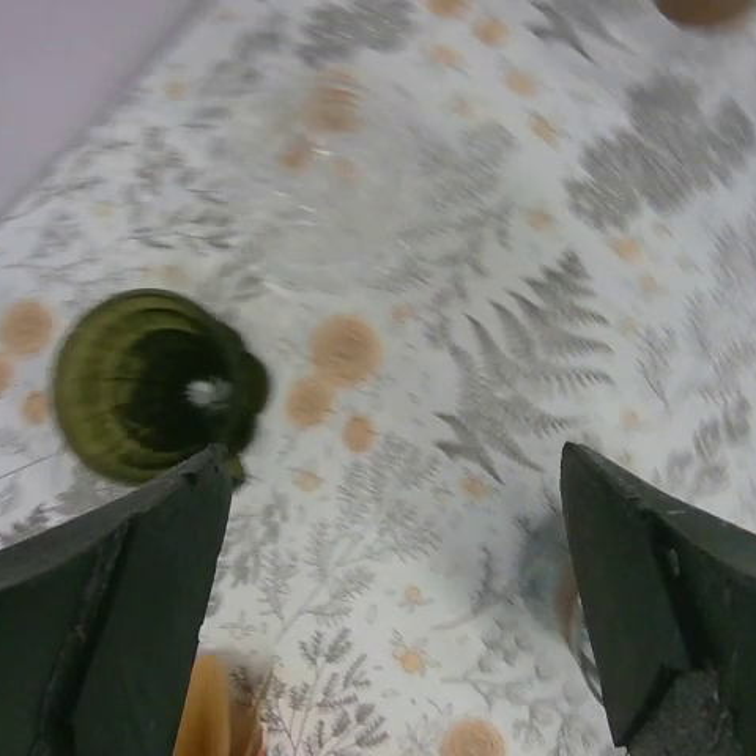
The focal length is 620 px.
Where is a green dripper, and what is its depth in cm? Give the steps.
Location: (148, 388)
Edge pixels: (52, 387), (268, 387)
Span in the image = 268 - 52 = 216 px
Real span ≈ 12.5 cm
Depth = focal length · real span / span in the image = 620 · 12.5 / 216 = 35.9 cm
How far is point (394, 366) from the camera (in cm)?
40.3
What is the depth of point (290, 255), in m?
0.412
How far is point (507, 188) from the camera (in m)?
0.407
